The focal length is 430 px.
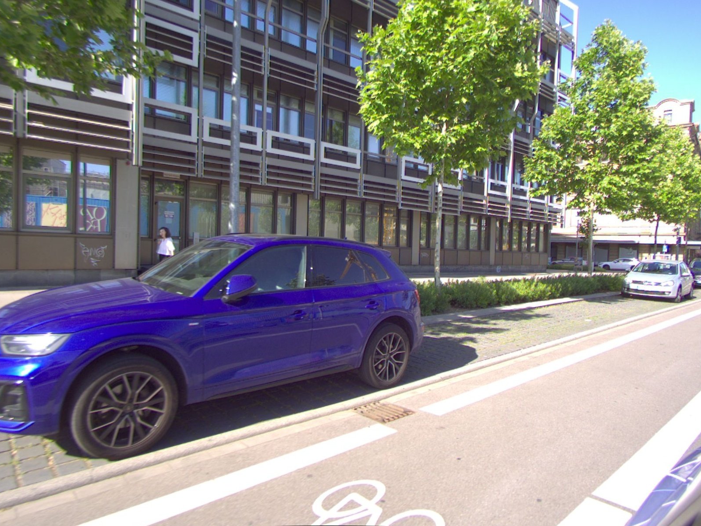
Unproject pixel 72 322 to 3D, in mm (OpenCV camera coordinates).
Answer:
(-1937, 399, 2942)

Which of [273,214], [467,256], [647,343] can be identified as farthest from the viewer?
[467,256]

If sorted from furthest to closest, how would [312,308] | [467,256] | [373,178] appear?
[467,256] > [373,178] > [312,308]

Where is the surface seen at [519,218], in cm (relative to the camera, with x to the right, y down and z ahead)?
(1162, -300, 3058)

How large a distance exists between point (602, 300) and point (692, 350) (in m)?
7.62

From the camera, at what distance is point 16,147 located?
1037 cm

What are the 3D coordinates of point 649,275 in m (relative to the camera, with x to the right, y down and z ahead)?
(10.80, 0.44, 16.29)

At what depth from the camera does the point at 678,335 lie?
8782 millimetres

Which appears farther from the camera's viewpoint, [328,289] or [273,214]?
[273,214]

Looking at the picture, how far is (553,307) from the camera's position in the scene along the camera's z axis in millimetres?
12367

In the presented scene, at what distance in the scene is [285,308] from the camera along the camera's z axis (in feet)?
13.1

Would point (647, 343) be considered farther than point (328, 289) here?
Yes

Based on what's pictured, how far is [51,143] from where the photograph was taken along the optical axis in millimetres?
10765

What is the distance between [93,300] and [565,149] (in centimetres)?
1858

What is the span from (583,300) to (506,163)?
676 inches

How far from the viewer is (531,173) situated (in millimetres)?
19234

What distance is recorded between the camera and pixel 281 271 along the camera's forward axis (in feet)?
13.6

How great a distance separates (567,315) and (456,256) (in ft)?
50.0

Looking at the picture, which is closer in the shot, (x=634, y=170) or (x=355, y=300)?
(x=355, y=300)

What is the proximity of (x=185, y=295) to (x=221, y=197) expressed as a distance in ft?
45.2

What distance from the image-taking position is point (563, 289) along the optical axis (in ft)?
49.7

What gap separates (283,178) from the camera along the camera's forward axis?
1684cm

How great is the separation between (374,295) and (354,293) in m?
0.28
